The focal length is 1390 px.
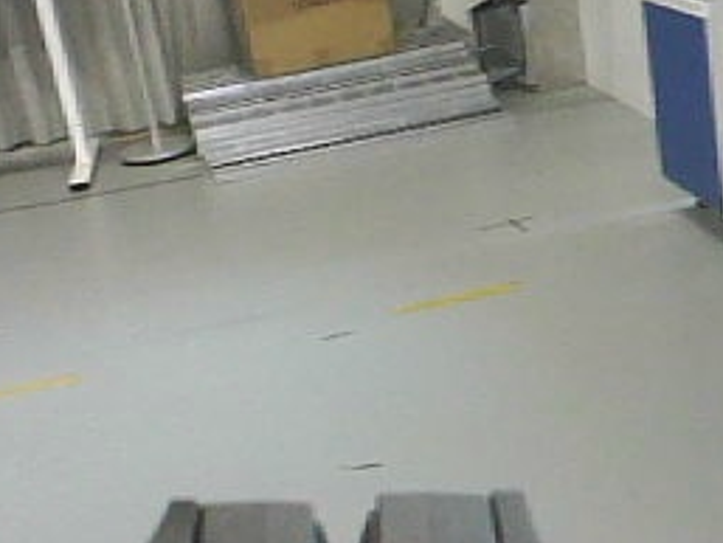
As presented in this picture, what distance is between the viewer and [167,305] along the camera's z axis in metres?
3.24

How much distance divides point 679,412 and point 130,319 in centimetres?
137.2

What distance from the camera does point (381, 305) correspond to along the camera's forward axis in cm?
298.7

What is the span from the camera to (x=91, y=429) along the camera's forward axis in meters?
2.61

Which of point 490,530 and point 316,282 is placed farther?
point 316,282

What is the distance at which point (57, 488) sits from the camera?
7.828 feet

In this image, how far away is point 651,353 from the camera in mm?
2532

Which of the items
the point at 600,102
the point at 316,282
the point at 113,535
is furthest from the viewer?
the point at 600,102

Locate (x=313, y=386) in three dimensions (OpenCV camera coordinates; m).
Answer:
(-0.090, 0.218, 2.634)

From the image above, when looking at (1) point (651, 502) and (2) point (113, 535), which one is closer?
(1) point (651, 502)

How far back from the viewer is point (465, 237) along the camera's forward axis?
335.8 cm

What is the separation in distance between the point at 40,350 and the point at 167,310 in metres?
0.30

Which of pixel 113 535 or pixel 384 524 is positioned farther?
pixel 113 535

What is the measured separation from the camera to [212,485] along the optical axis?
7.562ft

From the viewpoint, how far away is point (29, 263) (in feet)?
12.27

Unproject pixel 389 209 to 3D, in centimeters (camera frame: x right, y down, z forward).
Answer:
(7.6, -16.6, 370.9)

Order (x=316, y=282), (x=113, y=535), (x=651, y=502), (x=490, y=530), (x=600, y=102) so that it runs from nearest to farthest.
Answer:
(x=490, y=530), (x=651, y=502), (x=113, y=535), (x=316, y=282), (x=600, y=102)

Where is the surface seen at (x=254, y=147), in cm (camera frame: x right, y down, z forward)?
(-34.1, -39.6, 442.3)

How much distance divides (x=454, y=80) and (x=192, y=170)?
905 mm

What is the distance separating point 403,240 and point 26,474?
1246 mm

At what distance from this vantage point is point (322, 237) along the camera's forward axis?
354.5 centimetres

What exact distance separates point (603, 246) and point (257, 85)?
1.80 m

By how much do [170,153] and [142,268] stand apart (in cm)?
121.0
